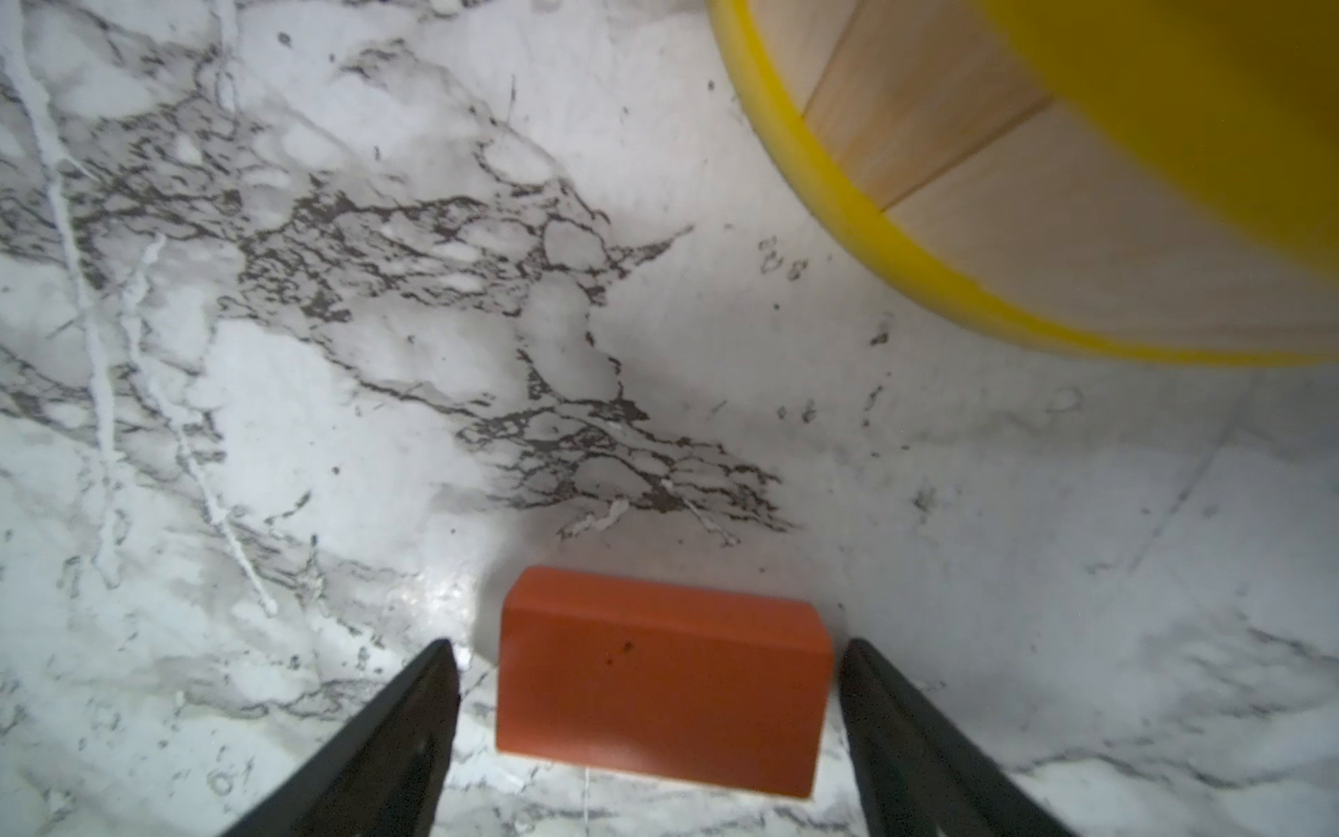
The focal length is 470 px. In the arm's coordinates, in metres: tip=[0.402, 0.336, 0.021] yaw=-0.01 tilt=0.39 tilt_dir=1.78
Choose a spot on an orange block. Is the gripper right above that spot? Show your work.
Orange block: pixel (663, 689)
Going straight down, the gripper lands at: (645, 669)
Gap right in the picture ≈ 0.005 m
Gap up in the picture ≈ 0.003 m
Picture right, in the arm's axes = (cos(yaw), sin(yaw)) = (cos(-0.01), sin(-0.01)) = (1.000, -0.010)
Picture up, in the arm's axes = (-sin(yaw), cos(yaw)) = (0.010, 1.000)
Move = gap right × picture right + gap up × picture up = 0.005 × (1.000, -0.010) + 0.003 × (0.010, 1.000) = (0.005, 0.003) m
Target = tip + move = (0.402, 0.336) + (0.005, 0.003) = (0.407, 0.339) m
Distance to move = √(0.005² + 0.003²) = 0.006 m
Lined up (within 0.02 m)? 0.006 < 0.02, so yes
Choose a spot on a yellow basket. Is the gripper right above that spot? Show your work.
Yellow basket: pixel (942, 182)
Going straight down, the gripper lands at: (645, 669)
Gap right in the picture ≈ 0.039 m
Gap up in the picture ≈ 0.078 m
Picture right, in the arm's axes = (cos(yaw), sin(yaw)) = (cos(-0.01), sin(-0.01)) = (1.000, -0.010)
Picture up, in the arm's axes = (-sin(yaw), cos(yaw)) = (0.010, 1.000)
Move = gap right × picture right + gap up × picture up = 0.039 × (1.000, -0.010) + 0.078 × (0.010, 1.000) = (0.040, 0.078) m
Target = tip + move = (0.402, 0.336) + (0.040, 0.078) = (0.442, 0.414) m
Distance to move = √(0.040² + 0.078²) = 0.088 m
Lined up (within 0.02 m)? 0.088 ≥ 0.02, so no
